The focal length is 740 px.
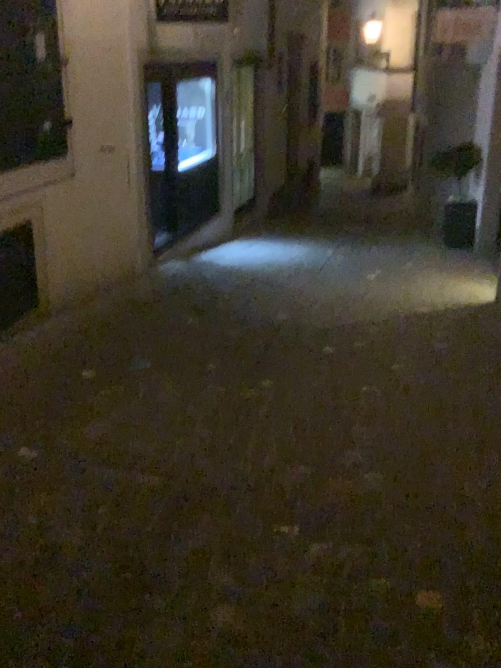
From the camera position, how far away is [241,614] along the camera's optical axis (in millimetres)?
2283

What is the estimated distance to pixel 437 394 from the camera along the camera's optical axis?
4.02 meters

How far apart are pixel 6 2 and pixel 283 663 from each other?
404 cm

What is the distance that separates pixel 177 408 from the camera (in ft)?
12.6

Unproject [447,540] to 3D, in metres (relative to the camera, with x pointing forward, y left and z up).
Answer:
(2.66, -0.70, -0.74)

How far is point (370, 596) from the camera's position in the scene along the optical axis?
7.68 ft

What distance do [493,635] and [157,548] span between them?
114 centimetres

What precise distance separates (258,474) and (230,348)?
136 cm

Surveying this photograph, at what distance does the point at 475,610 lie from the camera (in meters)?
2.29

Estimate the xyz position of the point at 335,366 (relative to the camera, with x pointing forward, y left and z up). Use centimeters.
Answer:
(428, -49, -18)

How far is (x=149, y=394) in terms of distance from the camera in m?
3.95

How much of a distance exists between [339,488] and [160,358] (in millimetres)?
1521

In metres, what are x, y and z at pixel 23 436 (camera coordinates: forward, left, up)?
(3.44, 1.04, -0.47)

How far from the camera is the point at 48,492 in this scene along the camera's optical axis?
2.97m

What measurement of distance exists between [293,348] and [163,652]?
2568mm

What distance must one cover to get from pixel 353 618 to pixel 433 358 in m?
2.36

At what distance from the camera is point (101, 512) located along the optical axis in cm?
284

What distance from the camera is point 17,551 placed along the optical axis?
8.41ft
